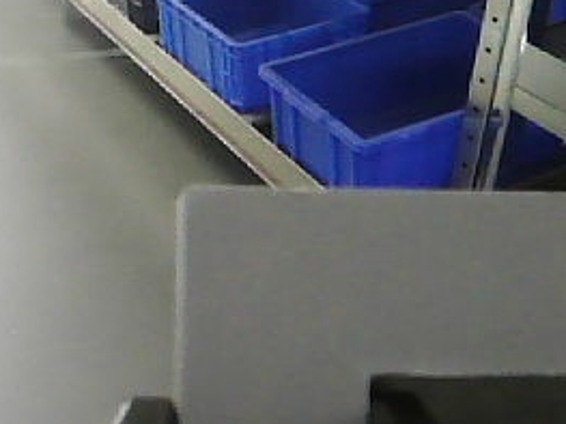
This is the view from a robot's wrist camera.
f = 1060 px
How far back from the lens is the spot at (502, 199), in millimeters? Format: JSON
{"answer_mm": 122}

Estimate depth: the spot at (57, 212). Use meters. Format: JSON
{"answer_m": 2.142}

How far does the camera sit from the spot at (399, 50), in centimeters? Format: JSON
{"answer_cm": 203.0}

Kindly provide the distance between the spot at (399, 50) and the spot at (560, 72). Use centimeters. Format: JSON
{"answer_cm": 57.7}

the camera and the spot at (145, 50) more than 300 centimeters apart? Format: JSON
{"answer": false}

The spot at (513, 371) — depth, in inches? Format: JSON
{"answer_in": 4.7}

